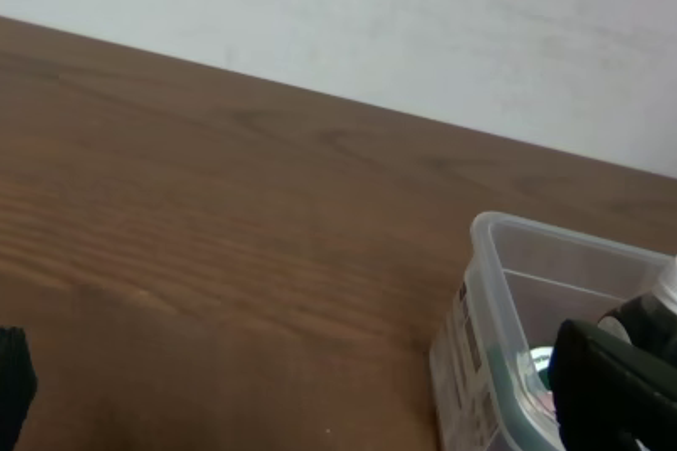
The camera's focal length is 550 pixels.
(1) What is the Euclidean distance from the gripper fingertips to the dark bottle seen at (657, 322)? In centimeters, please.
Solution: That's about 26.3cm.
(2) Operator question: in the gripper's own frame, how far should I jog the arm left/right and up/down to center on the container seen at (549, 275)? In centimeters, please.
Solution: It's 15.0cm right and 11.7cm down in the gripper's frame.
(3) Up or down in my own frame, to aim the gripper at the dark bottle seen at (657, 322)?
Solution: It's down.
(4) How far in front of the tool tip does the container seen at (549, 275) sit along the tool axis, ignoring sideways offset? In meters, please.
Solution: That'd be 0.170m.
